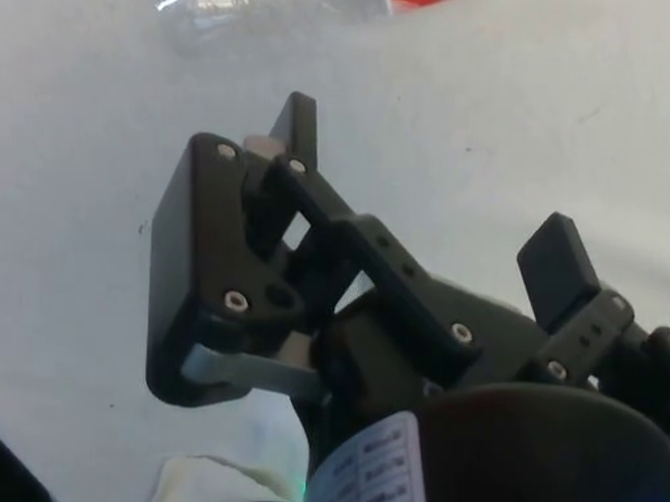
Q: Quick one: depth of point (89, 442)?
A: Point (89, 442) sits about 28.3 inches away.
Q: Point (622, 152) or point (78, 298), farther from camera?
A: Point (78, 298) lies farther out.
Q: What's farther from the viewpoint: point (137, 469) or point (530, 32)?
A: point (137, 469)
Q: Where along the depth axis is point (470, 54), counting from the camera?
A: About 18.2 inches.
